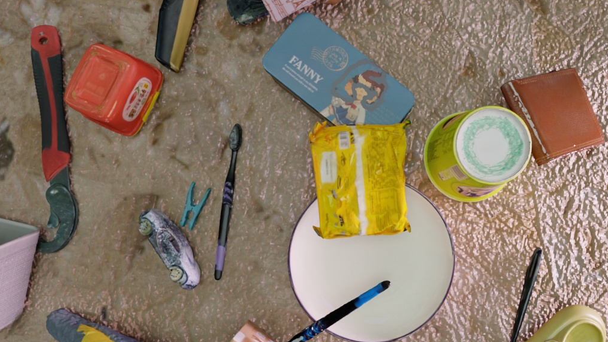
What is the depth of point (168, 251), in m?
0.62
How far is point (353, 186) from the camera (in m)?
0.57
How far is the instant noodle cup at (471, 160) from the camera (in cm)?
61.1
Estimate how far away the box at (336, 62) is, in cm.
64.4
